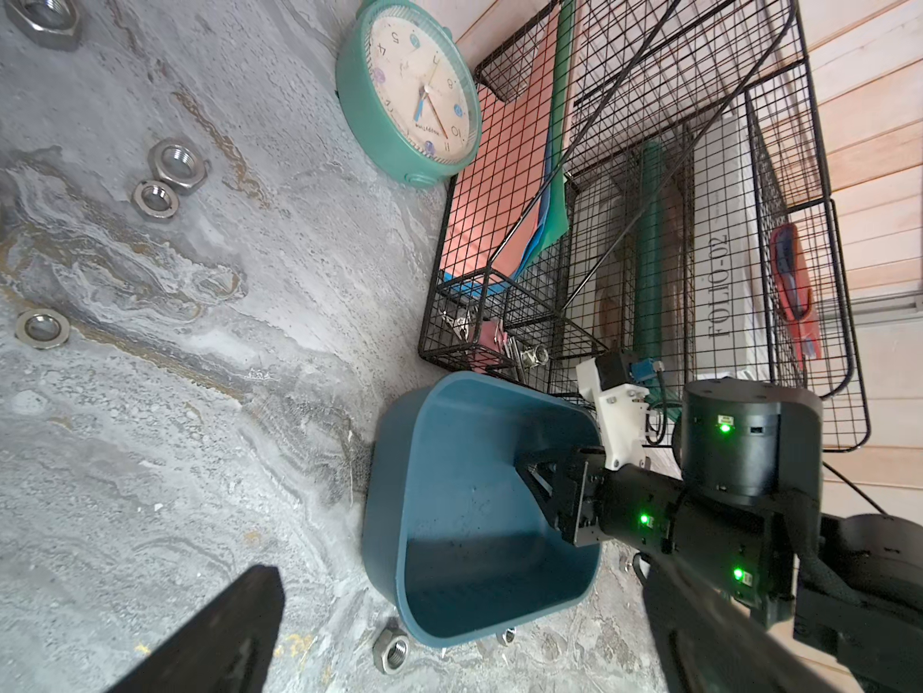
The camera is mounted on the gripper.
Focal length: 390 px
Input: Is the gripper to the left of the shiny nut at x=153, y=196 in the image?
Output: No.
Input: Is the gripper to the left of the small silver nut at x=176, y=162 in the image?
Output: No.
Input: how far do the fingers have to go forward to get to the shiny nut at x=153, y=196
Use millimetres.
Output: 158 mm in the pointing direction.
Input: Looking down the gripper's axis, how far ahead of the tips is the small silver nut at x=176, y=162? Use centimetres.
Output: Looks like 16.9 cm.
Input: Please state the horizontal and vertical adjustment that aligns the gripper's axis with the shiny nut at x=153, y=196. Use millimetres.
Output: Aligning the claw with the shiny nut at x=153, y=196 in the gripper frame takes 165 mm to the left and 65 mm up.
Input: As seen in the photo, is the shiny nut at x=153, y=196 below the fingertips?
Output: No.
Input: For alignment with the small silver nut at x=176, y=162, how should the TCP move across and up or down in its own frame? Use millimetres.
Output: It's 156 mm to the left and 80 mm up.
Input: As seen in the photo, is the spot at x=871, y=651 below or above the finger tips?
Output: The spot at x=871, y=651 appears below the finger tips in the photo.
